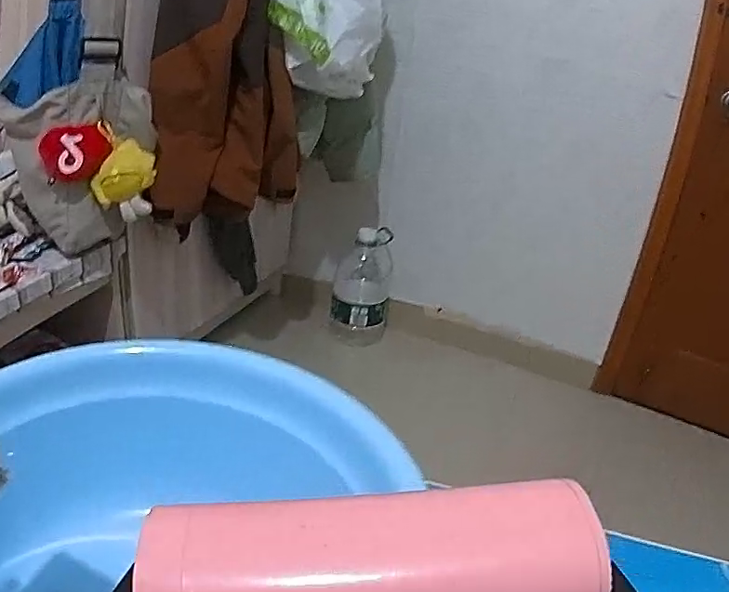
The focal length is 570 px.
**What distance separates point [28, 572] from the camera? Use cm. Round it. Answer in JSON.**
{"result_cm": 25}

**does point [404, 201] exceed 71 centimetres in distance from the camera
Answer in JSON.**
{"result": true}

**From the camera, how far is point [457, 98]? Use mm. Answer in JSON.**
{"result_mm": 1436}

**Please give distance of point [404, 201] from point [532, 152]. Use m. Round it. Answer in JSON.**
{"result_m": 0.38}

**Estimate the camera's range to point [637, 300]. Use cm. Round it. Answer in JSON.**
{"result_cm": 142}

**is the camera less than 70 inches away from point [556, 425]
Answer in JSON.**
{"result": true}

